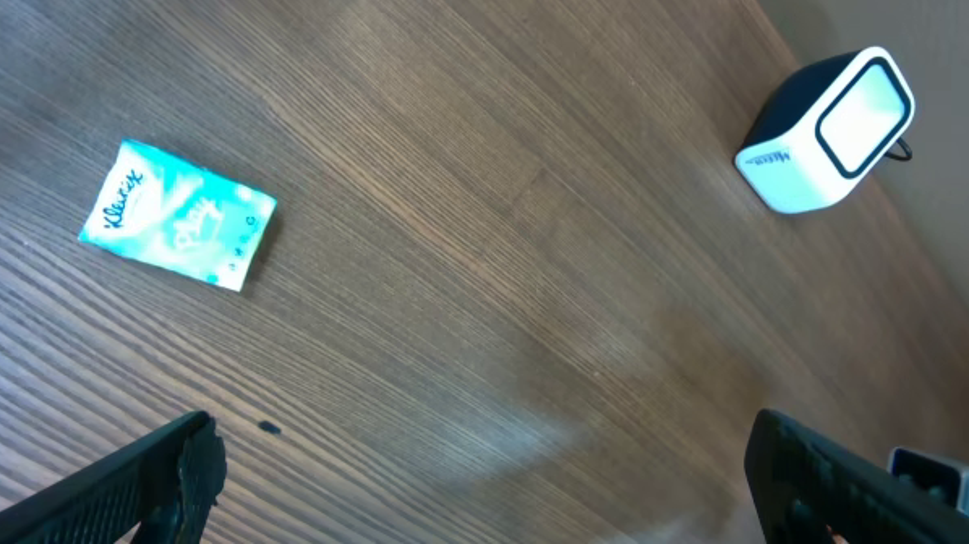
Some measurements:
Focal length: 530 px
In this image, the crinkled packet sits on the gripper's left.
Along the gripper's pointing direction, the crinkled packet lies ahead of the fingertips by 161 millimeters.
